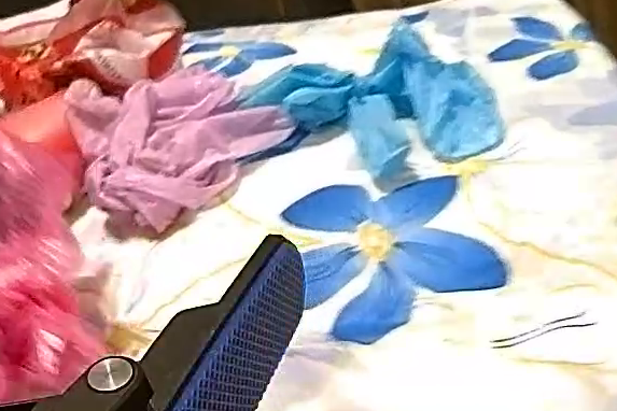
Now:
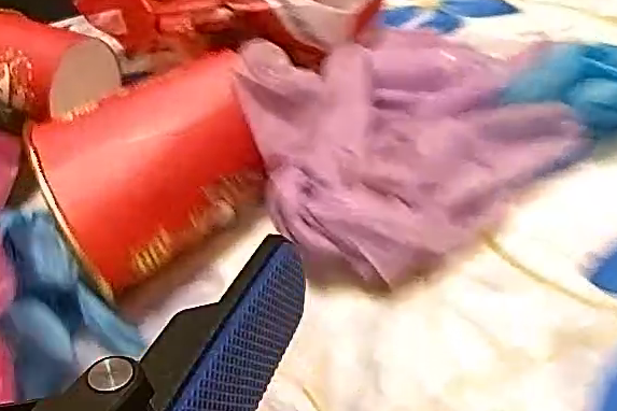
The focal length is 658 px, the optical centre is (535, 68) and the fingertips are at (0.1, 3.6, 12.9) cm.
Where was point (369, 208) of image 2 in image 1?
[143, 180]
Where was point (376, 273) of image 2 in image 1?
[149, 223]
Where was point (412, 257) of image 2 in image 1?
[175, 212]
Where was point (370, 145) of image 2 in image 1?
[148, 141]
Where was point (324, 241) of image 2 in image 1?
[119, 204]
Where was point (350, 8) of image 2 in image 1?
[143, 53]
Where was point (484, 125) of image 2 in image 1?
[217, 123]
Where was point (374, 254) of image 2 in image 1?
[148, 210]
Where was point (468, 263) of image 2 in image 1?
[209, 213]
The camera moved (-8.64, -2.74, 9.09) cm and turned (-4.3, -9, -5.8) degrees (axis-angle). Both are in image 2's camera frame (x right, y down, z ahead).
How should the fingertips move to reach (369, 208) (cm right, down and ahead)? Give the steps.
In image 1: (143, 180)
Lens distortion: large, but it mostly cancels out here
Corrected for the turn = (143, 180) rotated by (4.3, 9, 5.8) degrees = (268, 91)
Parallax in y = 91 − 208 = -117 px
Pixels from centre = 91 − 68 = 23 px
Depth = (focal length × move down − pixels from centre × move ahead) ÷ parallax = (658 × (-2.74) − 23 × 9.09) ÷ (-117) = (-1802.92 − 209.07) ÷ (-117) = -2011.99 ÷ (-117) = 17.2 cm
Right of the camera ≈ -4.5 cm
Down from the camera ≈ 3.8 cm
From the fingertips = (right, down, depth) − fingertips = (-4.5, 3.8, 17.2) − (0.1, 3.6, 12.9) = (-4.6, 0.2, 4.3) cm
Between the fingers? no
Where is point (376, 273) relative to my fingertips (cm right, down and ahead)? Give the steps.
In image 1: (149, 223)
Lens distortion: too large to triangulate
Depth ≈ 18.0 cm
Right of the camera ≈ -4.6 cm
Down from the camera ≈ 6.0 cm
From the fingertips = (right, down, depth) − fingertips = (-4.6, 6.0, 18.0) − (0.1, 3.6, 12.9) = (-4.7, 2.4, 5.1) cm
Between the fingers? no
